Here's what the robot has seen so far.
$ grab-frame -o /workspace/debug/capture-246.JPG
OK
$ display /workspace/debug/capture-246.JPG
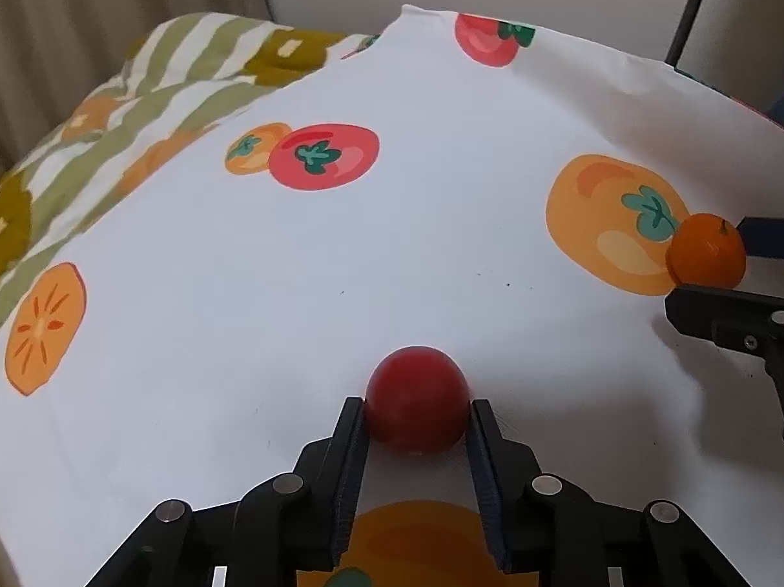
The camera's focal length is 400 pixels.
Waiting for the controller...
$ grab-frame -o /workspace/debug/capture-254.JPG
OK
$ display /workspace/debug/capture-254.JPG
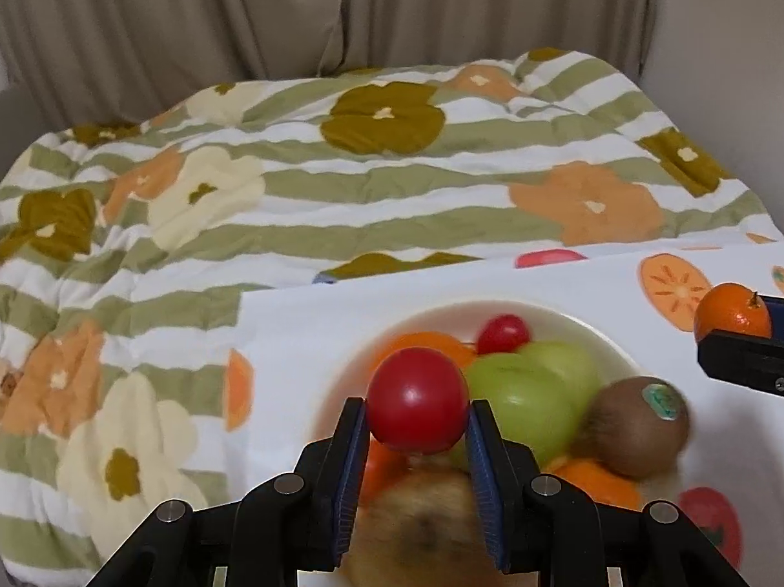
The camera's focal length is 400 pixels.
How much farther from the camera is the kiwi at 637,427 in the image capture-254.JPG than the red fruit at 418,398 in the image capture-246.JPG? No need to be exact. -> 4 centimetres
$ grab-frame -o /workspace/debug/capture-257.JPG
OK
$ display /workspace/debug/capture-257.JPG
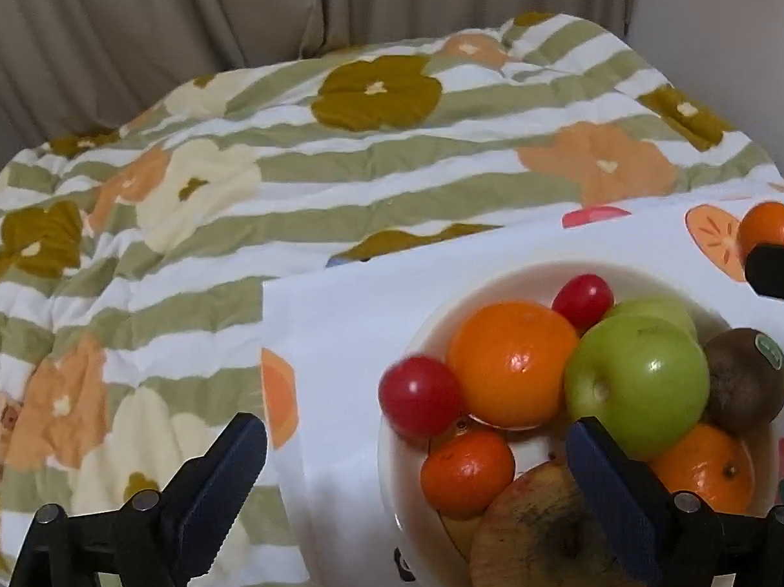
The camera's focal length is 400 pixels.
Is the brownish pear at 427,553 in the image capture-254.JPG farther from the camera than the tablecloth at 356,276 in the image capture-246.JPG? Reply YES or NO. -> NO
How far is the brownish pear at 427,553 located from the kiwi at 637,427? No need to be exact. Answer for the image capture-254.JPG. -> 10 centimetres
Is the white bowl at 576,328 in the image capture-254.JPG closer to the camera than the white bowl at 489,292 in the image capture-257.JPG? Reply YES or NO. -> NO
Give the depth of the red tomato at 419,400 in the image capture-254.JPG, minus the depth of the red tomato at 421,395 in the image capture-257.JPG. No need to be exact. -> -4 centimetres
